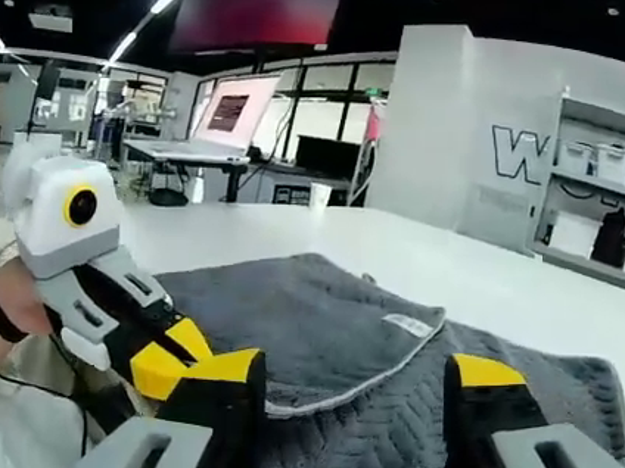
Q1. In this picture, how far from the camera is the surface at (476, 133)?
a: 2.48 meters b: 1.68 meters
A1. a

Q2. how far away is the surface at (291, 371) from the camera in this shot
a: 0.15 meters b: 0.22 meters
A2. b

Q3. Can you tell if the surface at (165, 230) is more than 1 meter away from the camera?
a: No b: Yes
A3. a

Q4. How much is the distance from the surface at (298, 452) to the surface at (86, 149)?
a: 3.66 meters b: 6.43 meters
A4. b

